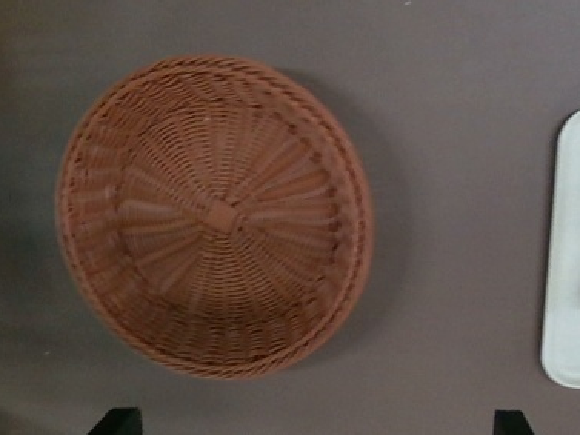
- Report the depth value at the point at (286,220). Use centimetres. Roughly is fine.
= 57
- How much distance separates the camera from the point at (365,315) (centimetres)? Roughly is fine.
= 58
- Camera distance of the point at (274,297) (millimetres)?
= 582
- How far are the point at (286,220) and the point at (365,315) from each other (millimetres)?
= 121
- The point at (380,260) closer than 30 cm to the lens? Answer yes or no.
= No.
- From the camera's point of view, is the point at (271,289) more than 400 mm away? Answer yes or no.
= Yes.
